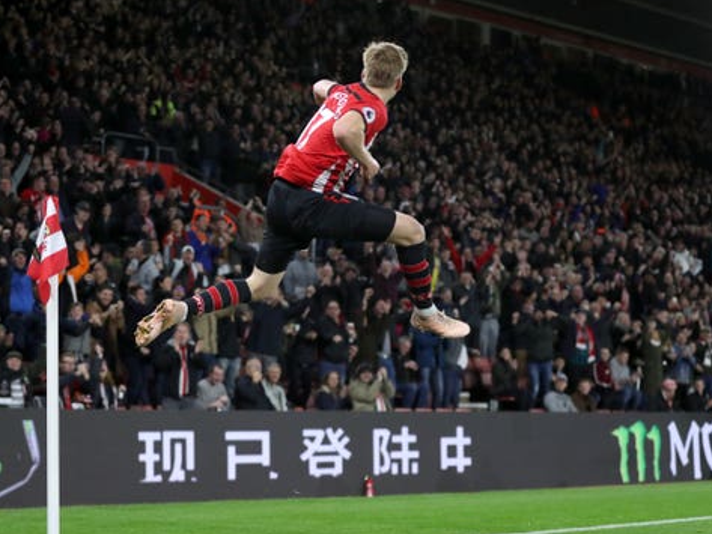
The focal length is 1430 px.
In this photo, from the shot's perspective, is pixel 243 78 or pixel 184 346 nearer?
pixel 184 346

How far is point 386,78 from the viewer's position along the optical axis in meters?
9.01

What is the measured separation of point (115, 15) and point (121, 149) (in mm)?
3286

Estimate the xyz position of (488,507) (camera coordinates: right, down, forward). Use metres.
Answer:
(1.52, 2.76, 16.40)

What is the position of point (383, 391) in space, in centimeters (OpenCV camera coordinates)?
(39, 181, 2066)

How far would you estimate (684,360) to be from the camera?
26177 millimetres

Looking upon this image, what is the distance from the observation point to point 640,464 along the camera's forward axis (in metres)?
23.5

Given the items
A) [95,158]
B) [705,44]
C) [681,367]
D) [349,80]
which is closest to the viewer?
[95,158]

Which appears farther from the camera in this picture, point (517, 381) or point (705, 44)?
point (705, 44)

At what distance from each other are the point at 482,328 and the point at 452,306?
52.2 inches

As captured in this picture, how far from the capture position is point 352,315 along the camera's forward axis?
20.7 metres

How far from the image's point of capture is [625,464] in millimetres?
23164

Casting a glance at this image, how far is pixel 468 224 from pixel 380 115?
1783 centimetres

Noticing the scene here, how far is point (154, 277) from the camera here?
62.1 ft

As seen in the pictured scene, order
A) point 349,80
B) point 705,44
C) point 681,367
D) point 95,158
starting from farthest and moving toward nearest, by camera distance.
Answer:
point 705,44
point 349,80
point 681,367
point 95,158

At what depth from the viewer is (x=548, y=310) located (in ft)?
76.8

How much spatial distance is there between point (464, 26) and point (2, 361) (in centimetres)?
2569

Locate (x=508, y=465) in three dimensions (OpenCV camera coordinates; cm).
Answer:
(225, 295, 2125)

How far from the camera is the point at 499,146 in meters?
33.0

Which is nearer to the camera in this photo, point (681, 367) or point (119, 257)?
point (119, 257)

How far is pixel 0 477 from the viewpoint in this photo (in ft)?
50.4

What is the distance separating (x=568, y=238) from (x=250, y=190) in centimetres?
663

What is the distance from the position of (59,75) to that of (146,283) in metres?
5.94
